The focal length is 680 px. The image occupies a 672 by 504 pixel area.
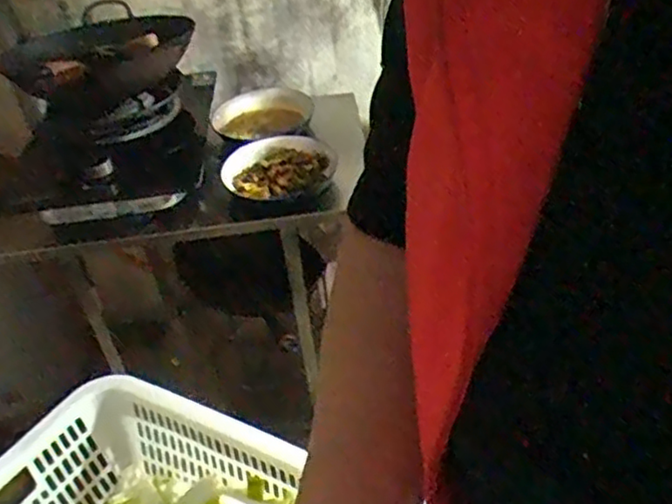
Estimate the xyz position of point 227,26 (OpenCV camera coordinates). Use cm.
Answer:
(-21.7, -44.8, 134.3)

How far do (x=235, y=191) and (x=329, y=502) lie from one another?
863 millimetres

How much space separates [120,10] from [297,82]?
37.3 centimetres

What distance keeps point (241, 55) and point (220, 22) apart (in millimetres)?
77

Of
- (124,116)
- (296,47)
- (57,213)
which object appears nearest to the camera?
(57,213)

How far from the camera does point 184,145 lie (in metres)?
1.24

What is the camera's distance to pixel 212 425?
0.82 meters

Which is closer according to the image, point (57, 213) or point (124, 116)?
point (57, 213)

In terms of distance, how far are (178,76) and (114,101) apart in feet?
0.45

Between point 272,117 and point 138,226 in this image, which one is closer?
point 138,226

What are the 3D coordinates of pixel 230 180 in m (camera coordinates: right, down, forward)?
(-0.176, -0.120, 1.131)

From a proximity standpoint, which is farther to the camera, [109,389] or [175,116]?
[175,116]

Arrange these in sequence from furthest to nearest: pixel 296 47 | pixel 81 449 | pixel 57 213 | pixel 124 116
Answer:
pixel 296 47, pixel 124 116, pixel 57 213, pixel 81 449

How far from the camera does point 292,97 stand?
1.43 metres

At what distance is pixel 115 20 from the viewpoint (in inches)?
50.10

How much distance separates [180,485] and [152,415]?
94mm

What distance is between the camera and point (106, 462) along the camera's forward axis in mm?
903

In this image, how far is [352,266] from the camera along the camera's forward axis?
40.8 cm

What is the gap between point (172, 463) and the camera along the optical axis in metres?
0.89

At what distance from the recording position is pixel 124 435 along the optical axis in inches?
35.76

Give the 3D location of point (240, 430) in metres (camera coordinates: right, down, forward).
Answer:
(-0.113, 0.209, 0.798)

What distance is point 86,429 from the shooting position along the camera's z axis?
86.9cm

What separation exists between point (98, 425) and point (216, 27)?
81.6cm
